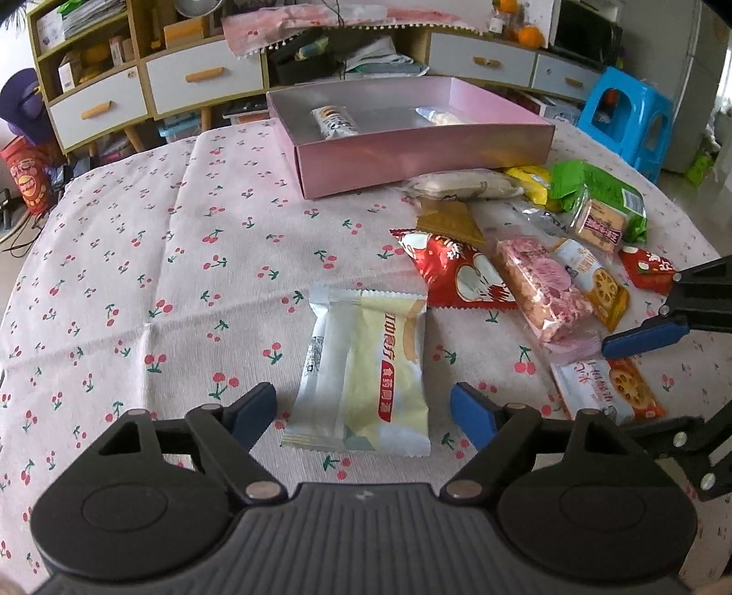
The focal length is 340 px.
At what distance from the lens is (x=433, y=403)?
154 millimetres

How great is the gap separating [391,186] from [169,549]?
26.3 centimetres

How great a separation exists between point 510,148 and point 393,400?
0.254m

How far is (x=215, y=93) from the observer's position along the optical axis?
835mm

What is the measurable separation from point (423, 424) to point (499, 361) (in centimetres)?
5.8

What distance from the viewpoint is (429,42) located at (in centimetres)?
85.8

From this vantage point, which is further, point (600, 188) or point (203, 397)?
point (600, 188)

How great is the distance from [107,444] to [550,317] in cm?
20.1

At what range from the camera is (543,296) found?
172 millimetres

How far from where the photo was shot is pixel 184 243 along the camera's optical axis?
223 millimetres

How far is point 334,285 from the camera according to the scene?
0.198 m

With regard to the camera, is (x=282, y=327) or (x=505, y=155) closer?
(x=282, y=327)

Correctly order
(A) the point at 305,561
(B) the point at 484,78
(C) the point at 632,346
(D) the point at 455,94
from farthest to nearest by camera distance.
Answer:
(B) the point at 484,78 → (D) the point at 455,94 → (C) the point at 632,346 → (A) the point at 305,561

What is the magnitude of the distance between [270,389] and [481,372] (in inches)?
4.01

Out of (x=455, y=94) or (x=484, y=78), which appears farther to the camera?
(x=484, y=78)

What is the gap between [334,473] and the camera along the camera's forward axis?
0.440ft

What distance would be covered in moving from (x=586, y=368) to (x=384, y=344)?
0.116 metres

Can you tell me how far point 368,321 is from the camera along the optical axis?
0.169 metres

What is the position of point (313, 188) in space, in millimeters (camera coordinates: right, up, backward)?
(-37, 90, -238)

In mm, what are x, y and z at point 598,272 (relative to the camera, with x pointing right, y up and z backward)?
(170, 28, -202)

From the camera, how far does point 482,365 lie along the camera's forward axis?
16.6 cm

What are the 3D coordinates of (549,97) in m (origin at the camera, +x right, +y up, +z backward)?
(0.815, 0.932, -1.105)

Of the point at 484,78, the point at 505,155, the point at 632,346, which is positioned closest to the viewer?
the point at 632,346
